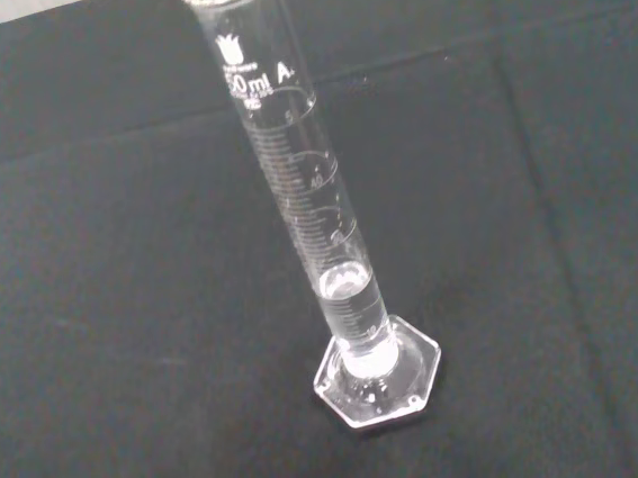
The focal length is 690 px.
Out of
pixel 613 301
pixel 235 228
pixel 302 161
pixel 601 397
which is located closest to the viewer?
pixel 302 161

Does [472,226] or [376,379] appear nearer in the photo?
[376,379]

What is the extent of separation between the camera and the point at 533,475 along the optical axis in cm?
27.6

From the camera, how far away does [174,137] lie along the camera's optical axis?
0.55 metres

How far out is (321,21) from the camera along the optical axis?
62.0 cm

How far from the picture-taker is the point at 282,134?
8.84 inches

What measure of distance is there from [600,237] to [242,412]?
0.656 feet

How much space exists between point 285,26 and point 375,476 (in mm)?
190

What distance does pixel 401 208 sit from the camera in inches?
16.17

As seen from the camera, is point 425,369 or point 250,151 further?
point 250,151

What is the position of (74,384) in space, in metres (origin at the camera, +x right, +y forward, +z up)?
(-0.137, 0.385, -0.081)

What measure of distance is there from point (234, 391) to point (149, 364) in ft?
0.20

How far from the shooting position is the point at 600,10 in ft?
1.65

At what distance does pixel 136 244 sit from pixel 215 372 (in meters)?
0.14

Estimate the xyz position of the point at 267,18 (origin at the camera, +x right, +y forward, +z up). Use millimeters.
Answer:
(-15, 200, 64)

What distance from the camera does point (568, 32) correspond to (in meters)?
0.49

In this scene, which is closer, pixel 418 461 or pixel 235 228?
pixel 418 461

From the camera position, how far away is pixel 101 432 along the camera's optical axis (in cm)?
35.4

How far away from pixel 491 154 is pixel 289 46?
0.24 meters

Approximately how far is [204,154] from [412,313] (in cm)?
23.7

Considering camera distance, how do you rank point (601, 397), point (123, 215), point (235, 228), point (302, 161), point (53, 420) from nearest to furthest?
point (302, 161) < point (601, 397) < point (53, 420) < point (235, 228) < point (123, 215)

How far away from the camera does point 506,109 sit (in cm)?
45.1

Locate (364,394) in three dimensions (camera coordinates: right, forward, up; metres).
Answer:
(0.021, 0.316, -0.071)
